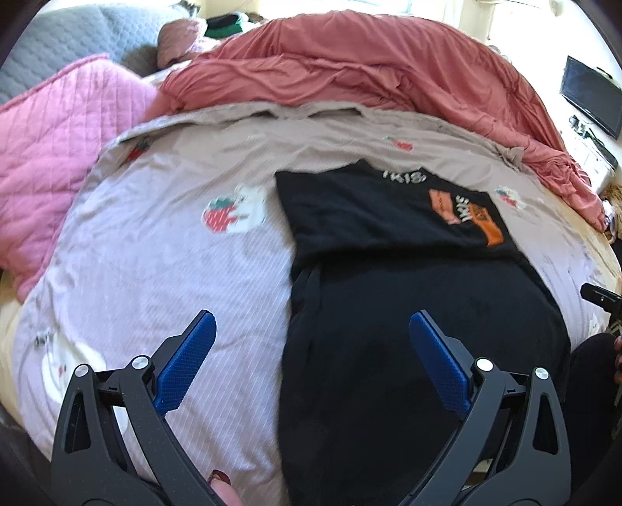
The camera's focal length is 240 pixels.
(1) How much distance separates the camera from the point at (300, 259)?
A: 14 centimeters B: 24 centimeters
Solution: B: 24 centimeters
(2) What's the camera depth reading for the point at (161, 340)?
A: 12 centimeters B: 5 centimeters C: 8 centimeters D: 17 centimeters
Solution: D: 17 centimeters
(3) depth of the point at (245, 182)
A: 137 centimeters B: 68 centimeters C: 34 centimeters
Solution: C: 34 centimeters
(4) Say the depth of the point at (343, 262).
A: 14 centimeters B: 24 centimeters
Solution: B: 24 centimeters
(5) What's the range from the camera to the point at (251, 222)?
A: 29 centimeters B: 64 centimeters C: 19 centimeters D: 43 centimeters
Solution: A: 29 centimeters
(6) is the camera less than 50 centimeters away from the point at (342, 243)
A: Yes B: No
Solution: A: Yes
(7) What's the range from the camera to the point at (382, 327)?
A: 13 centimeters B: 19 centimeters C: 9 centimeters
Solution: B: 19 centimeters
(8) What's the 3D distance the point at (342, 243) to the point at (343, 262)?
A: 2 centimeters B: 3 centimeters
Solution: A: 2 centimeters
